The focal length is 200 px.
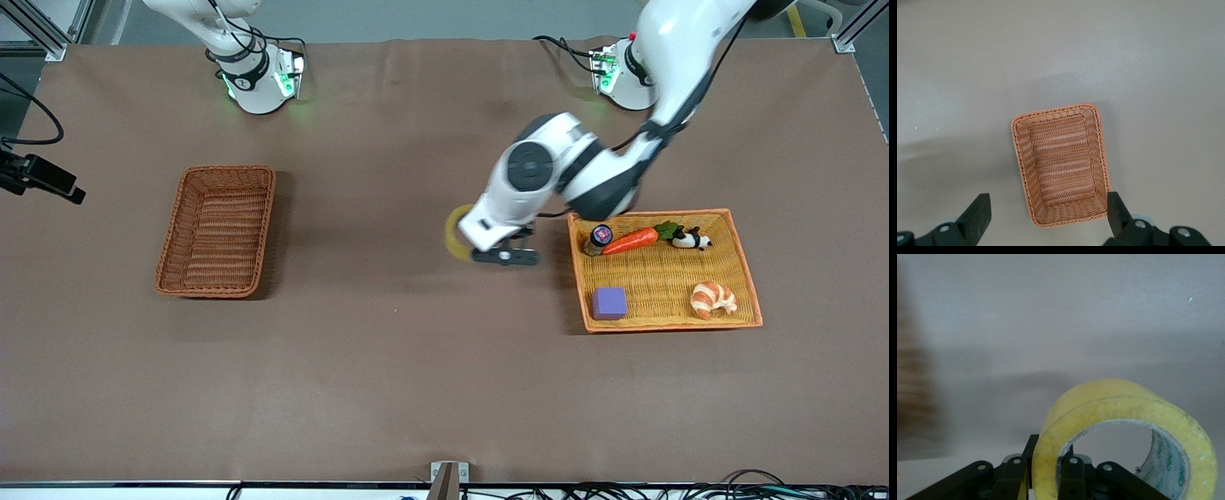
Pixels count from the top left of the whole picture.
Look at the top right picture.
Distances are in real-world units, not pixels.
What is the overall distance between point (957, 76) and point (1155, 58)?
1.898 feet

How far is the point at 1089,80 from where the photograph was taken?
1.899 ft

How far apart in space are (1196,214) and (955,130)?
0.81 meters

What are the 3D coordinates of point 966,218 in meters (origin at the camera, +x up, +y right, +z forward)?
(-0.055, -0.056, 0.114)

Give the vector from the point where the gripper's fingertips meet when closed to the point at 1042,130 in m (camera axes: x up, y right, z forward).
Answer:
(0.038, -0.049, 0.435)

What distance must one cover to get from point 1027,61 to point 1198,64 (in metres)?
0.50

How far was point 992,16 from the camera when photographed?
0.56 metres

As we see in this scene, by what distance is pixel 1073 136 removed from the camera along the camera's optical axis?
0.60 m

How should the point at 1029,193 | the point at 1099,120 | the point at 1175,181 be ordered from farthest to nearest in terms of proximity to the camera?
1. the point at 1175,181
2. the point at 1029,193
3. the point at 1099,120

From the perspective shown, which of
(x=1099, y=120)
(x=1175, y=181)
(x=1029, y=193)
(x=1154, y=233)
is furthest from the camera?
(x=1175, y=181)

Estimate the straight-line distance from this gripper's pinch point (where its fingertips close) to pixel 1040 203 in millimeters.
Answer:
496

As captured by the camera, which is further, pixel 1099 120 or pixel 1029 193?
pixel 1029 193

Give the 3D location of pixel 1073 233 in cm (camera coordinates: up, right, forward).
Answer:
(-35.6, 3.8, 64.2)

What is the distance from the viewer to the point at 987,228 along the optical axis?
25.37 inches

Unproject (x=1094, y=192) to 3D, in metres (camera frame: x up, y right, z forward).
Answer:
(-0.216, 0.103, 0.624)

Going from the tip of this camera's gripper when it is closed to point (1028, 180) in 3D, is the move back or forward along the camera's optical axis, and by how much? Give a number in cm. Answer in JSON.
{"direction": "forward", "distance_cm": 41.6}

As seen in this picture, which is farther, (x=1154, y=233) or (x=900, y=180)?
(x=900, y=180)

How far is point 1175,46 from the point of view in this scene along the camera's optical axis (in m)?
0.56

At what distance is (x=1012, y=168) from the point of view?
619mm

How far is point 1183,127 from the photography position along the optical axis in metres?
0.59

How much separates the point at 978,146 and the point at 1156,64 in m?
0.58

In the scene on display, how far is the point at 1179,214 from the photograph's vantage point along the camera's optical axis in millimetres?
632

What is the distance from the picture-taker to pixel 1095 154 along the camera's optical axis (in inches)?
22.72

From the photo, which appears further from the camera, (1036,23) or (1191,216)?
(1191,216)

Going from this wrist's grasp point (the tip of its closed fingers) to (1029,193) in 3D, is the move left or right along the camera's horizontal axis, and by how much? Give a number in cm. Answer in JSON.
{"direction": "left", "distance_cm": 8.4}

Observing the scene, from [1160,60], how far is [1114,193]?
0.54m

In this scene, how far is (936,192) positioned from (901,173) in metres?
0.12
